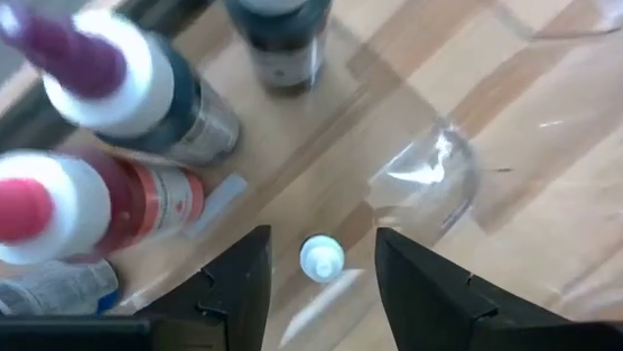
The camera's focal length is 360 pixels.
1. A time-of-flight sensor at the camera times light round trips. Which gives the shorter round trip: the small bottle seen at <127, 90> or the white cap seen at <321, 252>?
the small bottle
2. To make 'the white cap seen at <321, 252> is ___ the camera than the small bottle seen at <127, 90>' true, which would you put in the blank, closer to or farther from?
farther from
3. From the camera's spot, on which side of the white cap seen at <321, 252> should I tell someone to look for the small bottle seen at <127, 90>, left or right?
left
